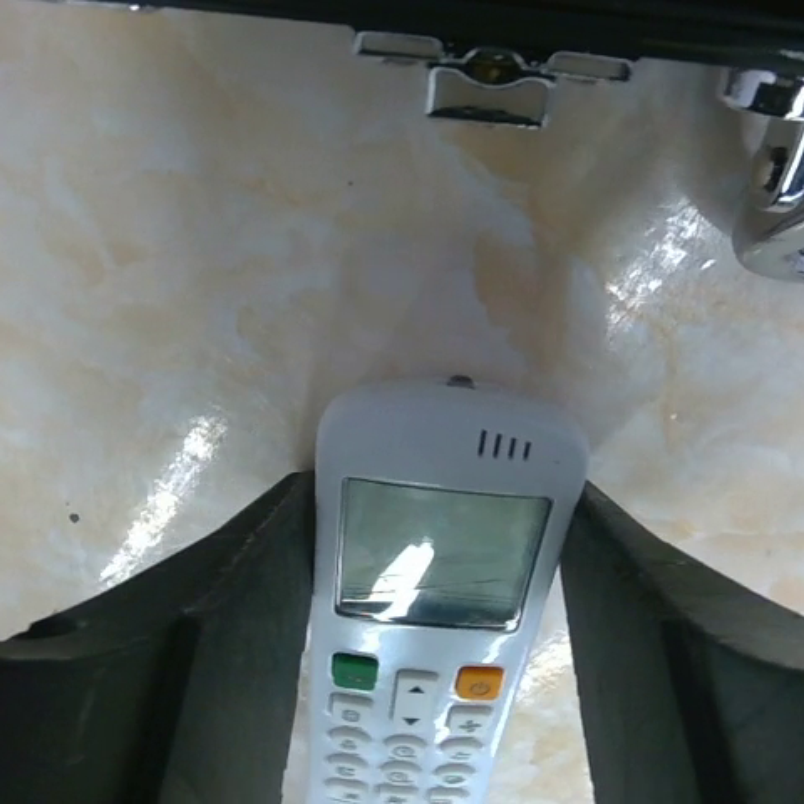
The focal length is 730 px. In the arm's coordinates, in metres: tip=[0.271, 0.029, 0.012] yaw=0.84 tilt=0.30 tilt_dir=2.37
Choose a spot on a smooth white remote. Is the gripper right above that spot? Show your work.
Smooth white remote: pixel (454, 461)
Spot straight below the gripper: (433, 495)
Gap right in the picture ≈ 0.003 m
Gap up in the picture ≈ 0.022 m
Picture right, in the arm's axes = (cos(yaw), sin(yaw)) = (cos(0.84), sin(0.84)) = (0.667, 0.745)
Picture up, in the arm's axes = (-sin(yaw), cos(yaw)) = (-0.745, 0.667)
Move = gap right * picture right + gap up * picture up = 0.003 * (0.667, 0.745) + 0.022 * (-0.745, 0.667) = (-0.014, 0.017) m
New position = tip + move = (0.271, 0.029) + (-0.014, 0.017) = (0.257, 0.046) m
Length of the move = sqrt((-0.014)^2 + 0.017^2) = 0.022 m
Lined up (within 0.02 m)? 0.022 >= 0.02, so no
